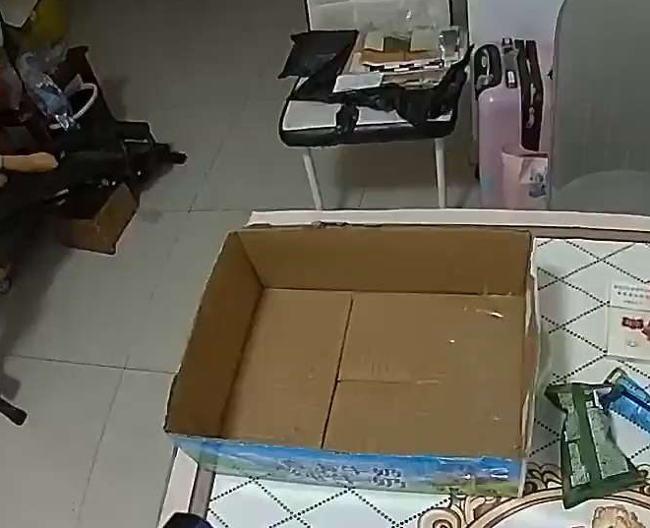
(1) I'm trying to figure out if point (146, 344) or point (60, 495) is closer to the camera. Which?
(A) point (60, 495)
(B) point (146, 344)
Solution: (A)
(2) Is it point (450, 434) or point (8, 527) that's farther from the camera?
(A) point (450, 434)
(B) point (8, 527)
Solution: (B)
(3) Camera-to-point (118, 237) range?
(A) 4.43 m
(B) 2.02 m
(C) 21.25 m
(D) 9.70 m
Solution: (B)
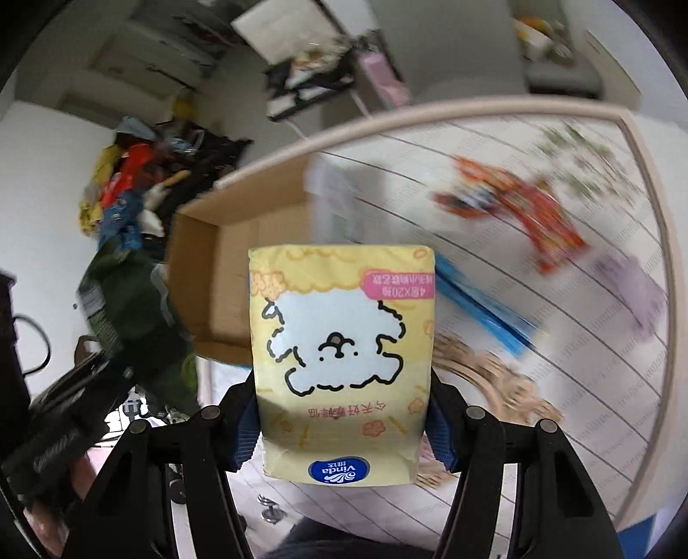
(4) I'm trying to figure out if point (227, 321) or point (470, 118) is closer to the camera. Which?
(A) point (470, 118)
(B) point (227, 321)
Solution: (A)
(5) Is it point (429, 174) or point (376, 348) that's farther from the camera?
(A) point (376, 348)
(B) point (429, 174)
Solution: (B)
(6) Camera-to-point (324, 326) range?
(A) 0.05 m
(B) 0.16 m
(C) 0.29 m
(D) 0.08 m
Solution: (D)
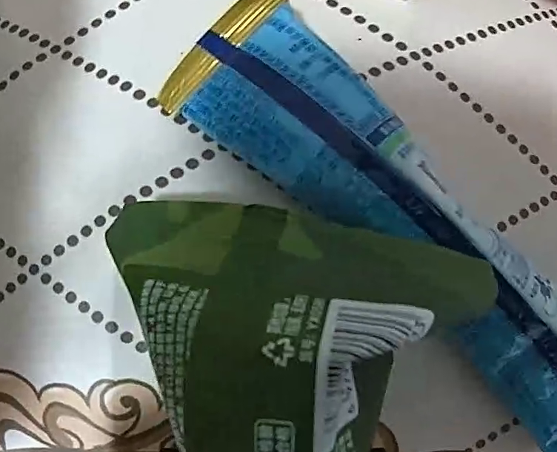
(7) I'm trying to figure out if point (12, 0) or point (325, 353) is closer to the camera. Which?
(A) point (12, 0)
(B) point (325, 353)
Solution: (B)
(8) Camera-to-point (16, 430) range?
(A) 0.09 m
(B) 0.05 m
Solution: (A)
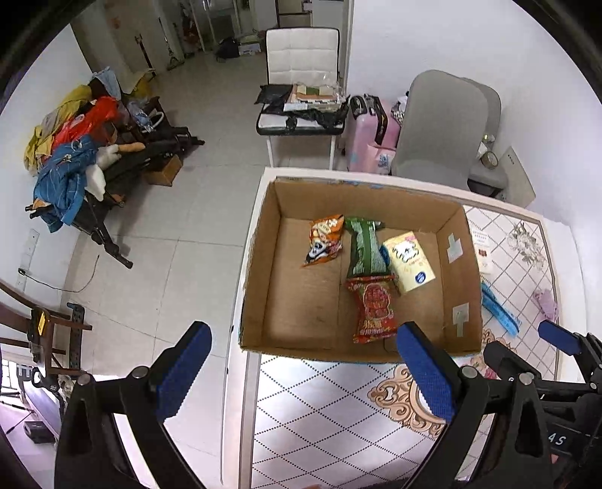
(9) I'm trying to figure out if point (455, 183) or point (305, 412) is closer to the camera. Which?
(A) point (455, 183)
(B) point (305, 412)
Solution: (B)
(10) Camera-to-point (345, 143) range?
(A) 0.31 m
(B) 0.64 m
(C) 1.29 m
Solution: (C)
